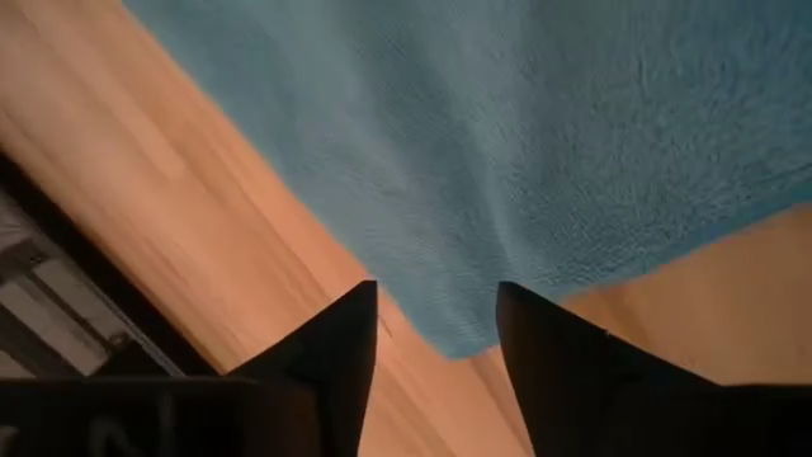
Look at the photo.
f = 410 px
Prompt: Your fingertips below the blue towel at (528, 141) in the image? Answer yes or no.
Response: yes

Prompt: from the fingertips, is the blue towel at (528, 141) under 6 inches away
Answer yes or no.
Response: yes

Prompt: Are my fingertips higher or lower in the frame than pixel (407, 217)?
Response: lower

